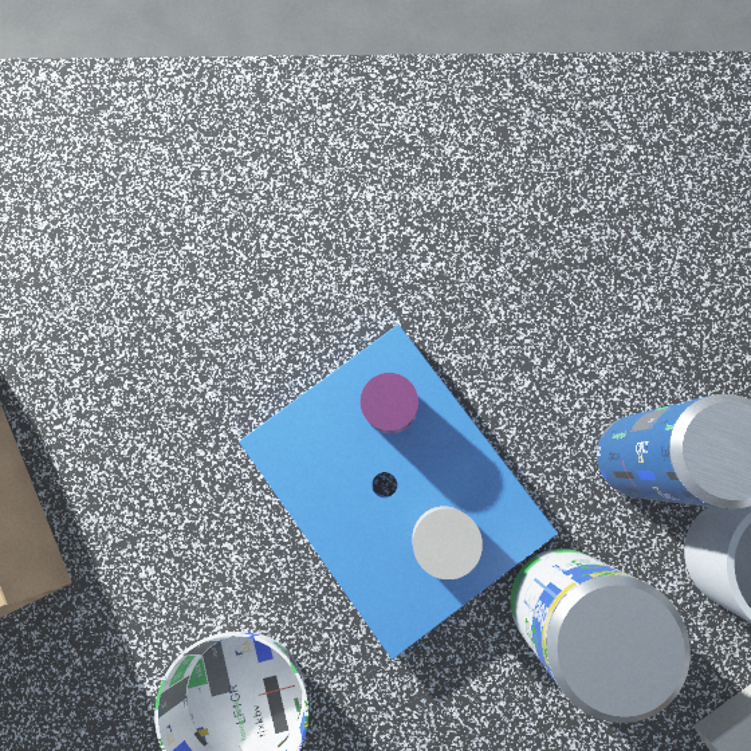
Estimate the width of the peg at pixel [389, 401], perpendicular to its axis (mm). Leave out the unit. 34
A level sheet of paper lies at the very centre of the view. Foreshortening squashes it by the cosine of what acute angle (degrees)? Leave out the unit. 8
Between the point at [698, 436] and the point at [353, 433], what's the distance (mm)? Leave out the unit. 201
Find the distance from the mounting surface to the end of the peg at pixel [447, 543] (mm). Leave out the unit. 28
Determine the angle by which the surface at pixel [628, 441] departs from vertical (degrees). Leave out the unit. 0
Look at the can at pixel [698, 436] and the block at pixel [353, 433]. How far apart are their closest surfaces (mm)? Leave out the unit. 47
